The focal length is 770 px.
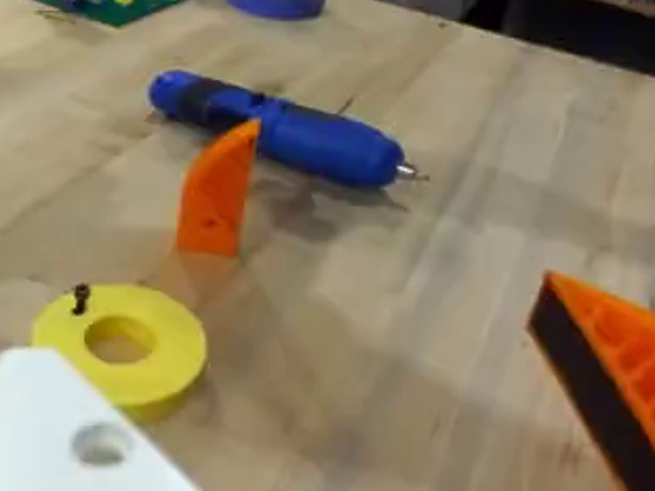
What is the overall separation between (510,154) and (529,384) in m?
0.293

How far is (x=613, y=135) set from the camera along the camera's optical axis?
0.775 meters

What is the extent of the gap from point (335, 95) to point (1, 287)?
1.336 ft

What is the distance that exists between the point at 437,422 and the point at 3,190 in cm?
31.1

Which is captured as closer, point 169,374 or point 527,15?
point 169,374

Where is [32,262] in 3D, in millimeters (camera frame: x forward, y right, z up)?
(435, -175, -10)

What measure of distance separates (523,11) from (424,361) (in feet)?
5.890

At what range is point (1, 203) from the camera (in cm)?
47.6

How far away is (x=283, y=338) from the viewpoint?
0.433m

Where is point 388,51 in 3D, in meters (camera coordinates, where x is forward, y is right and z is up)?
(0.857, 0.063, 0.209)

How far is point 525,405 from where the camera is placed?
43.4 centimetres

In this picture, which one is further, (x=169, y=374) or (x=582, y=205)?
(x=582, y=205)

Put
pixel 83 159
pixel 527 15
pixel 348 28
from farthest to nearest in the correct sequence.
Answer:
pixel 527 15, pixel 348 28, pixel 83 159

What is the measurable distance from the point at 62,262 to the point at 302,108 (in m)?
0.230

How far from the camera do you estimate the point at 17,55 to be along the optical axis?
66.6 centimetres

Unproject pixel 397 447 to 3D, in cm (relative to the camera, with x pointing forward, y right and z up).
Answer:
(38.7, 3.3, -9.9)

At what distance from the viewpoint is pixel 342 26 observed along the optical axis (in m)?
0.897

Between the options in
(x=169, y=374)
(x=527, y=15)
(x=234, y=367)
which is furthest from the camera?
(x=527, y=15)

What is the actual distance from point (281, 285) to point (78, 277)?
12.3cm

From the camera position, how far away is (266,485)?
1.139ft

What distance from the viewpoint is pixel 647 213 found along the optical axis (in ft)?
2.148

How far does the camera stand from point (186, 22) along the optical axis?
2.686ft

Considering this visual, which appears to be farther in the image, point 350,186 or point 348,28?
point 348,28
